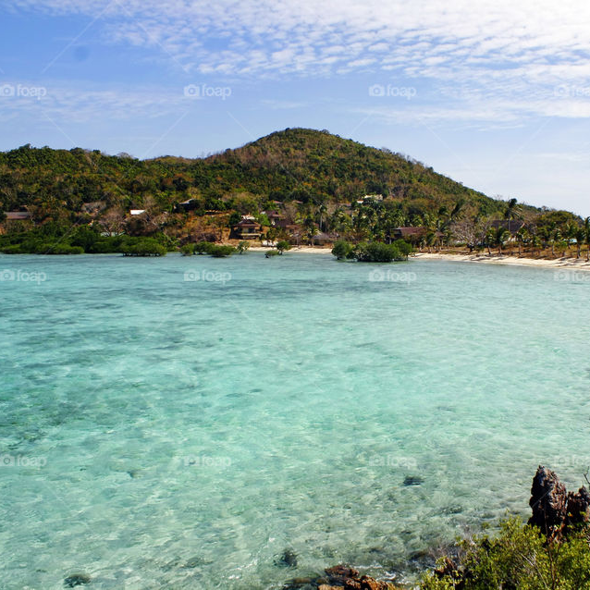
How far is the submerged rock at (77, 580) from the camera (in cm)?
643.0
